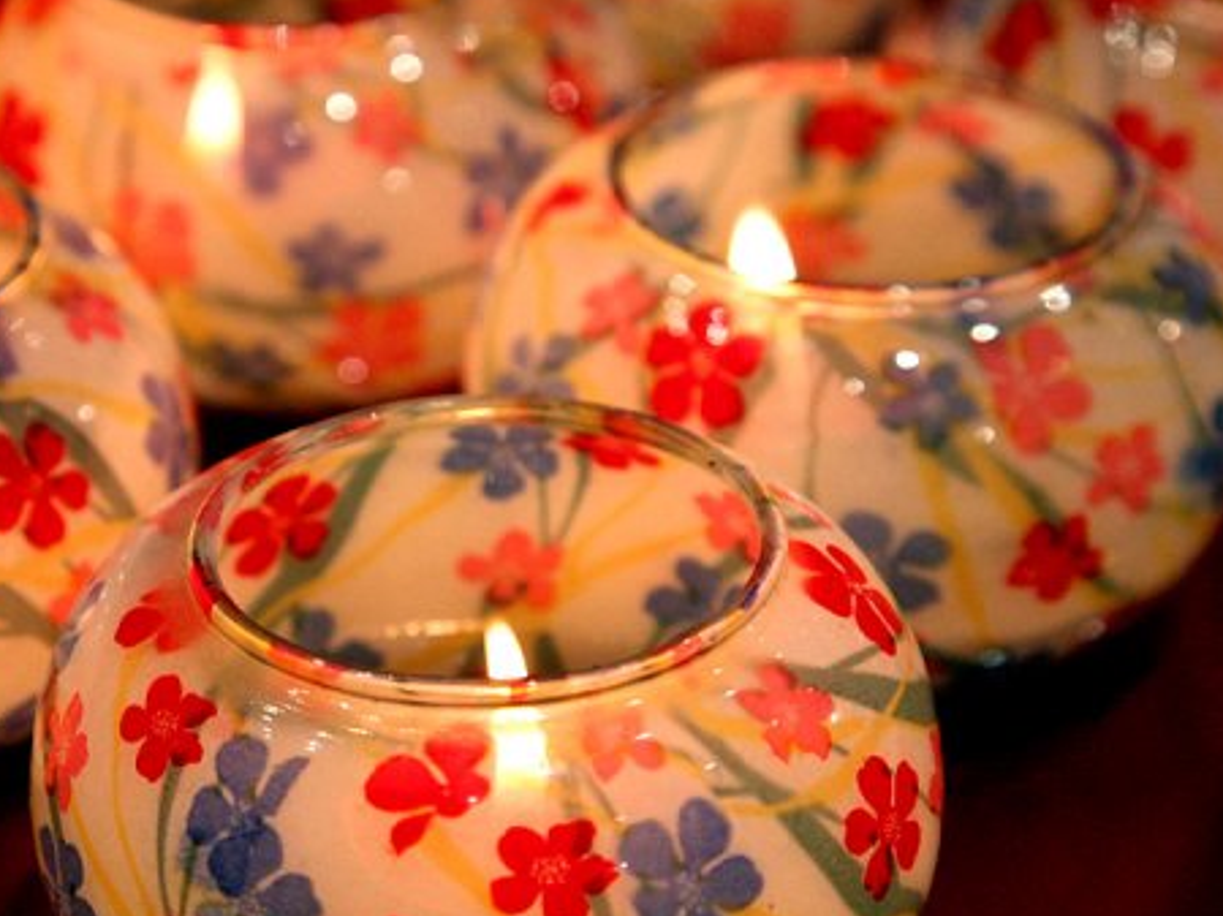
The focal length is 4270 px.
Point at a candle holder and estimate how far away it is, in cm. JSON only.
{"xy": [490, 781], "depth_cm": 40.9}
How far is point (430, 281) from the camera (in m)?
0.554
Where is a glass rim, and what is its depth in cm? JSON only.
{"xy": [441, 683], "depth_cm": 41.1}
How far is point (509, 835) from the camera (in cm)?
40.8
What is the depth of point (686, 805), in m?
0.413
